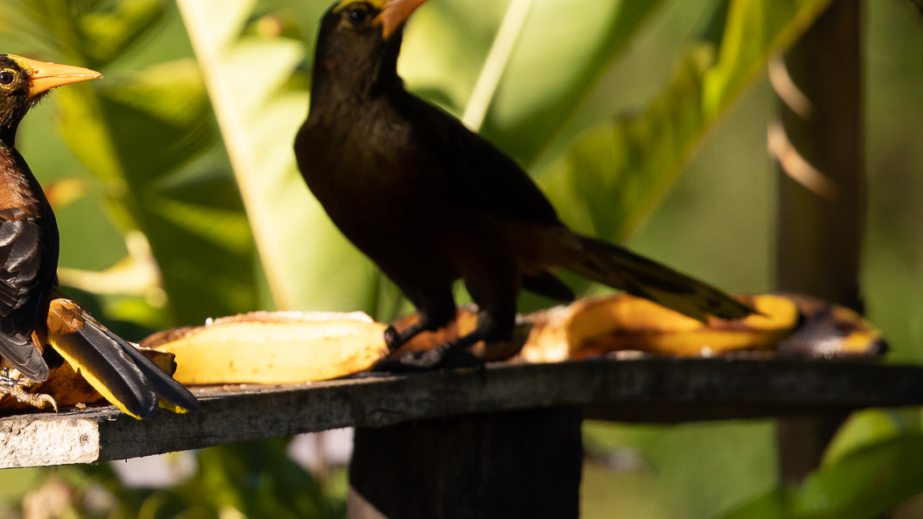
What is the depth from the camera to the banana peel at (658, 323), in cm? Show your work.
Edge pixels: (531, 330), (800, 318)
True size parallel to the image plane ≈ 13.6 cm
Size in the image = sqrt((800 - 531)^2 + (330 - 318)^2) = 269 px
Focal length ≈ 22820 px
Depth = focal length * true size / size in the image = 22820 * 13.6 / 269 = 1153.7 cm
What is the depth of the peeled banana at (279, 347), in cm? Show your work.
Edge pixels: (141, 344), (385, 341)
True size parallel to the image plane ≈ 12.2 cm
Size in the image = sqrt((385 - 141)^2 + (344 - 341)^2) = 244 px
Depth = focal length * true size / size in the image = 22820 * 12.2 / 244 = 1141.0 cm
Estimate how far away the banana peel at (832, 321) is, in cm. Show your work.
Edge pixels: (778, 343), (887, 351)
True size parallel to the image plane ≈ 5.6 cm
Size in the image = sqrt((887 - 778)^2 + (351 - 343)^2) = 109 px
Depth = focal length * true size / size in the image = 22820 * 5.6 / 109 = 1172.4 cm
